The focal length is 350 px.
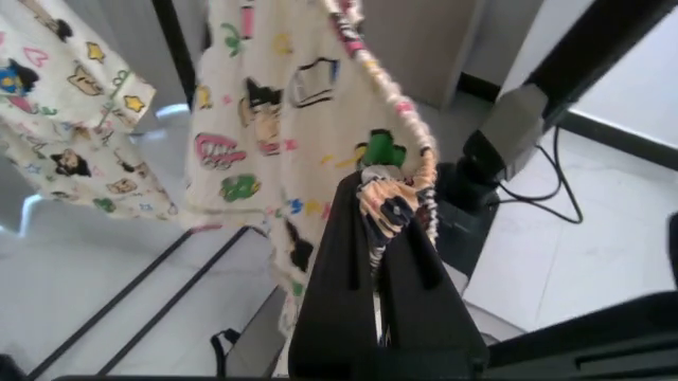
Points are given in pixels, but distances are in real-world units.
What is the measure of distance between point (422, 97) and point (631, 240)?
100.9 centimetres

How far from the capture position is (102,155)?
0.62 m

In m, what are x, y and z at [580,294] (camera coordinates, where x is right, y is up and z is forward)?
(0.769, -0.322, 1.070)

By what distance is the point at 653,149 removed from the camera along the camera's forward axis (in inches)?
53.95

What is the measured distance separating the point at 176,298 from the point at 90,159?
0.56 m

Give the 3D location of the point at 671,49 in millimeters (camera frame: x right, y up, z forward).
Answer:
(1137, 489, 1153)

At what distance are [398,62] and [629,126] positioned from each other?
98.4 centimetres

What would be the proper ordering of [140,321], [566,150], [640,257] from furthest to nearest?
[566,150]
[640,257]
[140,321]

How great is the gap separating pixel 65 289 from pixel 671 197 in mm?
2199

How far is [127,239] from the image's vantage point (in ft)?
3.73

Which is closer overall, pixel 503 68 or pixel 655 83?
pixel 655 83

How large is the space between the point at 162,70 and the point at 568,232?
65.17 inches

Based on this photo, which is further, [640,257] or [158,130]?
[158,130]

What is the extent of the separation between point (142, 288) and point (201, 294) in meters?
0.18

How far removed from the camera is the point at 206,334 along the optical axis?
98.0 centimetres

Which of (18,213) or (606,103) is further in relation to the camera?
(606,103)

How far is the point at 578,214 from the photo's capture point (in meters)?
1.25

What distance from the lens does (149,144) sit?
4.562 ft

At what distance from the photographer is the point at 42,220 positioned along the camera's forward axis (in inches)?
45.53

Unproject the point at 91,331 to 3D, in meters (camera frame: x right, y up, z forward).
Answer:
(-0.689, -0.393, 0.958)

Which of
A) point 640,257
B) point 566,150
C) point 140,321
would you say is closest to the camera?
point 140,321

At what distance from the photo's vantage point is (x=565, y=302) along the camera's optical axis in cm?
105.3

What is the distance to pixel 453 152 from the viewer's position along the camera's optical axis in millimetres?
1466
